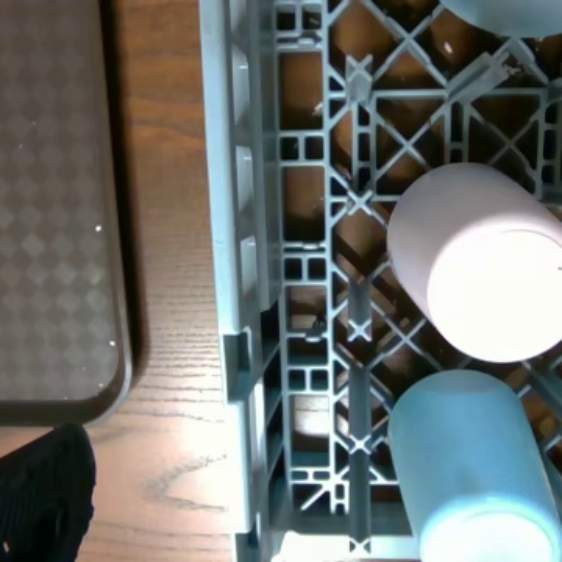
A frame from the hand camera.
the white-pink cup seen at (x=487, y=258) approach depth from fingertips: 89 millimetres
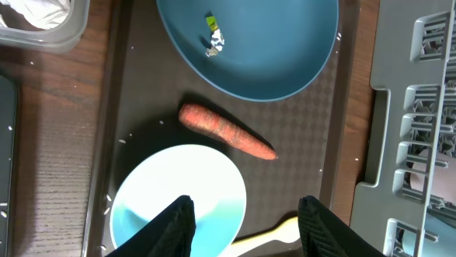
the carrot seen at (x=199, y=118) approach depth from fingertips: 149 millimetres
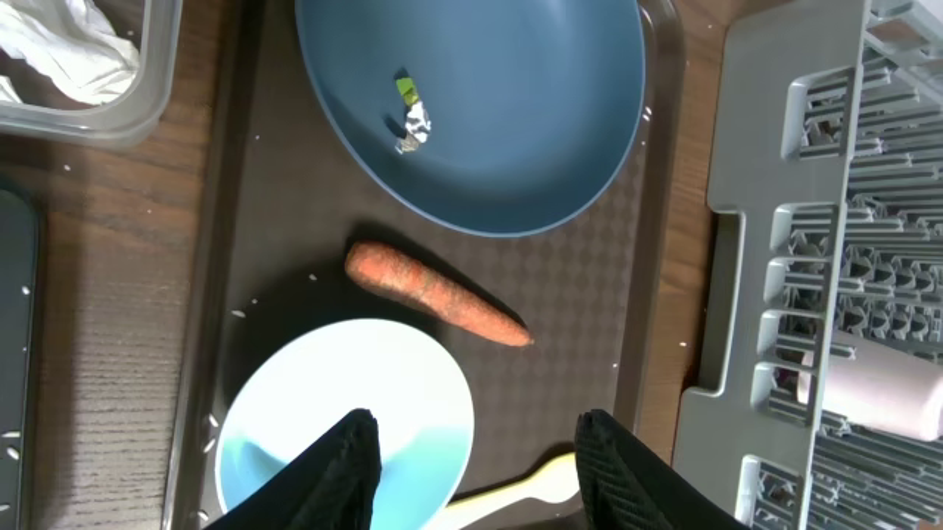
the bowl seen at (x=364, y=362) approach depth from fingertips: 134 millimetres
